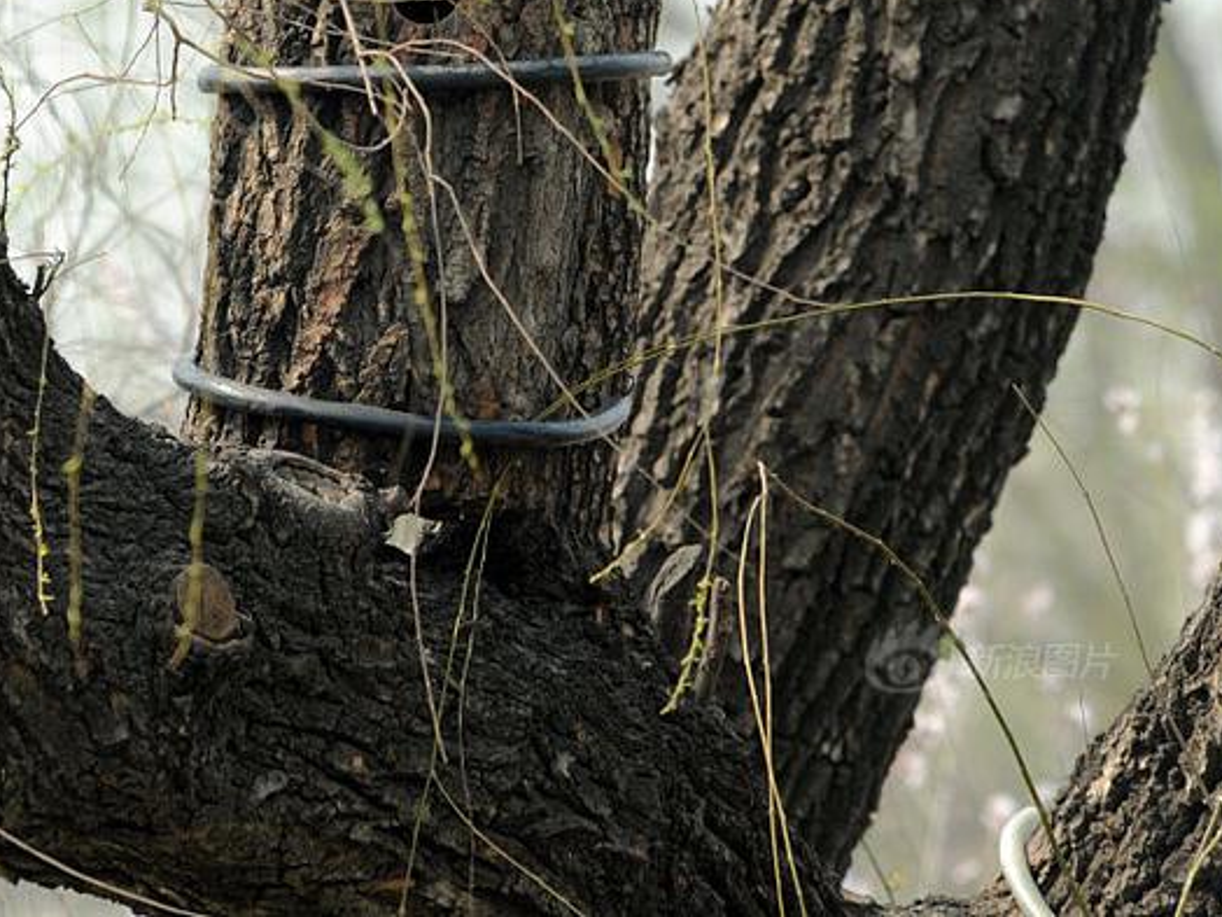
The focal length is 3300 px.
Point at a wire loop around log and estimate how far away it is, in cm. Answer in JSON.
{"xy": [439, 73], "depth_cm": 133.6}
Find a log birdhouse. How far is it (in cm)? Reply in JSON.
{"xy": [423, 150], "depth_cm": 136.4}
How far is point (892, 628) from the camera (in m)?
1.717
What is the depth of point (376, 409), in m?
1.373
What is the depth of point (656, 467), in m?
1.689
